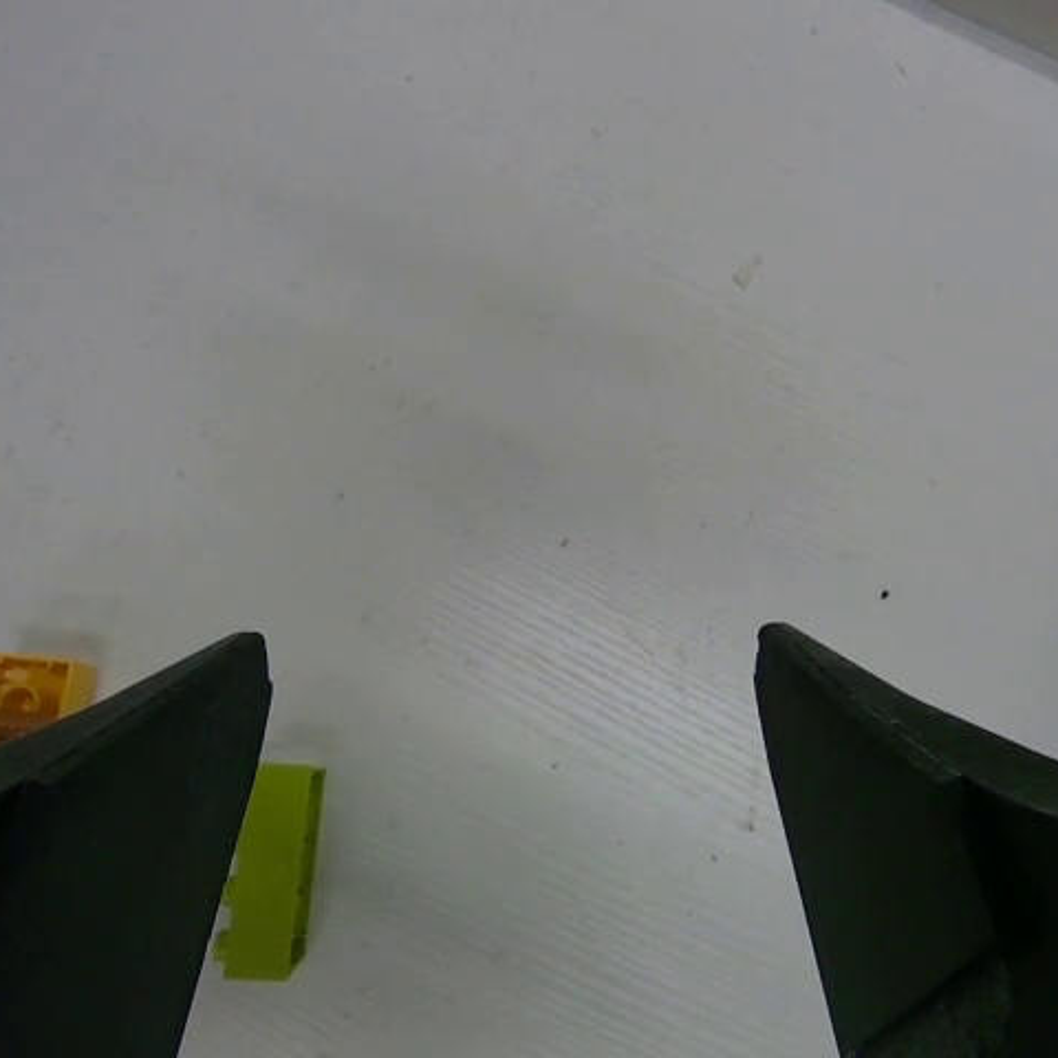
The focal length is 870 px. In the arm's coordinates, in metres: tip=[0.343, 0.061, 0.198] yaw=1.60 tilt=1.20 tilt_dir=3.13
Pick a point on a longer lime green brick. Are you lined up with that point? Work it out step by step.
Longer lime green brick: at (261, 946)
Spot straight below the gripper: (480, 744)
Gap right in the image ≈ -0.067 m
Gap up in the image ≈ -0.063 m
Image right, in the arm's axes = (cos(yaw), sin(yaw)) = (cos(1.60), sin(1.60)) = (-0.029, 1.000)
Image up, in the arm's axes = (-sin(yaw), cos(yaw)) = (-1.000, -0.029)
Move = gap right * image right + gap up * image up = -0.067 * (-0.029, 1.000) + (-0.063) * (-1.000, -0.029) = (0.065, -0.065) m
Target = tip + move = (0.343, 0.061) + (0.065, -0.065) = (0.408, -0.004) m
Length of the move = sqrt(0.065^2 + (-0.065)^2) = 0.092 m
Lined up (within 0.02 m)? 0.092 >= 0.02, so no
